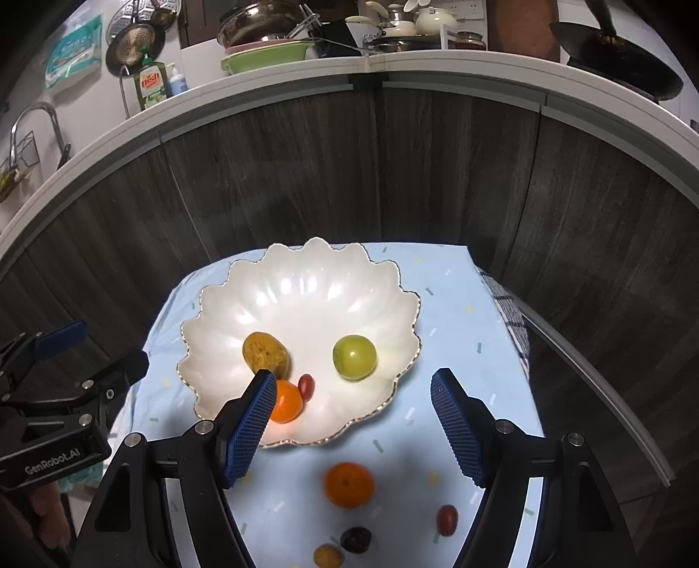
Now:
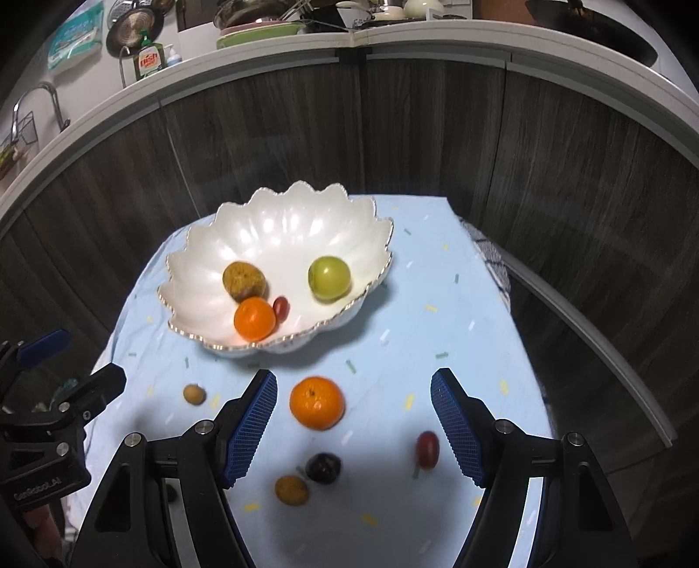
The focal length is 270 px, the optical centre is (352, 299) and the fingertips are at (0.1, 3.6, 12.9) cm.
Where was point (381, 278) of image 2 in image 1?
[410, 367]
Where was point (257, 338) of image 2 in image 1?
[285, 420]
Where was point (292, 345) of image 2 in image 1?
[324, 441]
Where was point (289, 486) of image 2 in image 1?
[326, 557]
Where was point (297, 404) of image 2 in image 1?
[331, 488]
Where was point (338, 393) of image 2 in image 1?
[368, 477]
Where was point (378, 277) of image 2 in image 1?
[407, 367]
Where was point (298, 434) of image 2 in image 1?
[332, 510]
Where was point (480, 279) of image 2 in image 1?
[502, 346]
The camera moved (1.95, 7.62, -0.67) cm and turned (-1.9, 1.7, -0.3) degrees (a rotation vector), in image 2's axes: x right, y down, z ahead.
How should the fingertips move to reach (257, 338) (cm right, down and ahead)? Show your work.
Same point in image 1: (285, 420)
Lens distortion: too large to triangulate
Depth by eye ≈ 25.6 cm
Right of the camera ≈ -9.5 cm
Down from the camera ≈ 3.9 cm
From the fingertips = (right, down, depth) - fingertips = (-9.5, 3.9, 25.6) - (0.1, 3.6, 12.9) = (-9.6, 0.3, 12.7) cm
Is that point where the fingertips would close? no
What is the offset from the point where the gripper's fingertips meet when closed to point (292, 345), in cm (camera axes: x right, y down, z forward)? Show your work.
Same point in image 1: (324, 441)
Lens distortion: too large to triangulate
Depth by eye ≈ 21.9 cm
Right of the camera ≈ -5.1 cm
Down from the camera ≈ 3.9 cm
From the fingertips = (right, down, depth) - fingertips = (-5.1, 3.9, 21.9) - (0.1, 3.6, 12.9) = (-5.2, 0.3, 9.0) cm
Is that point where the fingertips would close? no
